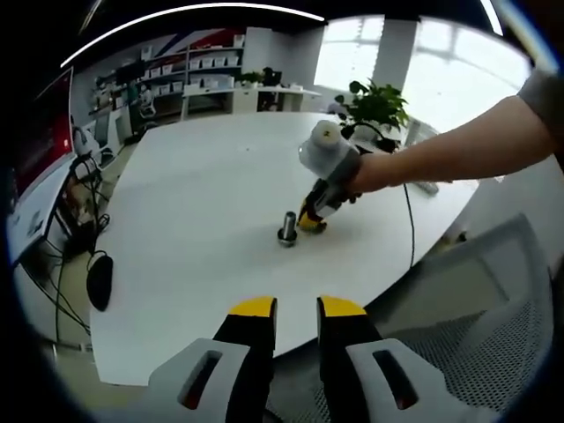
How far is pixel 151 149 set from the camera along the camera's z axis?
1.901 feet

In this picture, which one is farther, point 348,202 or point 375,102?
point 375,102

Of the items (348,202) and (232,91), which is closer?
(348,202)

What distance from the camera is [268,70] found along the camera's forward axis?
2938 mm

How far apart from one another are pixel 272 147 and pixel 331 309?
649 millimetres

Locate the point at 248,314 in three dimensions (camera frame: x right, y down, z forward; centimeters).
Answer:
(-2.4, 5.2, 8.6)

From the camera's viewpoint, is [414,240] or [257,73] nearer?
[414,240]

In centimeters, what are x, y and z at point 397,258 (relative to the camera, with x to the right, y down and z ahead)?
(21.8, 9.2, 34.8)

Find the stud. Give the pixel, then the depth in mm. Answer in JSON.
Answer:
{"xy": [287, 229], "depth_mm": 317}

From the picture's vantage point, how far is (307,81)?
3.722m

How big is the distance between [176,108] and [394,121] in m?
5.024

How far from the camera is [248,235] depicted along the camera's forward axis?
344mm

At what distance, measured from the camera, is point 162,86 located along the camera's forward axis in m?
3.001

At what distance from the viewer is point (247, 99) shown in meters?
2.452

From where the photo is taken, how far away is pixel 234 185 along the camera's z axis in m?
0.455

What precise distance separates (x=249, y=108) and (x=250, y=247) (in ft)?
9.587

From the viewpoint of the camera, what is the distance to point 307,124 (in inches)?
37.90

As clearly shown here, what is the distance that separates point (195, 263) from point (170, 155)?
0.487 m
